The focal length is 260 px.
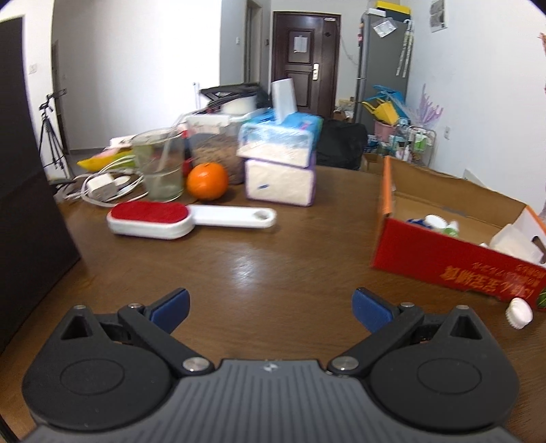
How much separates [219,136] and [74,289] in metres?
0.316

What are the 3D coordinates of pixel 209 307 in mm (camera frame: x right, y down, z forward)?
(-60, 77, 230)

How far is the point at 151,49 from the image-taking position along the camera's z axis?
6.906ft

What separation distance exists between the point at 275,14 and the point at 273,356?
4.989 m

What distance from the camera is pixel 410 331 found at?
0.075m

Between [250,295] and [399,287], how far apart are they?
0.164m

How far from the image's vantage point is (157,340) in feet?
0.223

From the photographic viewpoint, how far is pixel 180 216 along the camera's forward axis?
1.013 ft

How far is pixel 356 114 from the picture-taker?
2669 mm

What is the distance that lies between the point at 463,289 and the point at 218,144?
1.385 ft

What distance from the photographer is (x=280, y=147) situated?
341mm

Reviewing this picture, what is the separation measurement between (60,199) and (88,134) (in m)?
3.621

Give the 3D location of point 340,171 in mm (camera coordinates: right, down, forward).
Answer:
(145, -118, 521)

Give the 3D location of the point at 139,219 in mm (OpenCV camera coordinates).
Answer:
(-172, -10, 300)

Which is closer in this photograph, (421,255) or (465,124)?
(421,255)

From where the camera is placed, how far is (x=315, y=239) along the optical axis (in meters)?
0.324

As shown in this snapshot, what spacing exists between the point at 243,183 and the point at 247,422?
428 millimetres

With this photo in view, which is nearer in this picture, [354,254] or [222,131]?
[354,254]

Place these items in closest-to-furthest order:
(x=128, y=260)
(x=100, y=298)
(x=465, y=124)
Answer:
(x=100, y=298), (x=128, y=260), (x=465, y=124)

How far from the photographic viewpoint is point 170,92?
2.389m

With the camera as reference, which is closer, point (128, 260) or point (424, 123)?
point (128, 260)

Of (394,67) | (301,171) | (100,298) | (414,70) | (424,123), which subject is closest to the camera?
(100,298)

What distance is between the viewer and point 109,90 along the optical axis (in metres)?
2.448
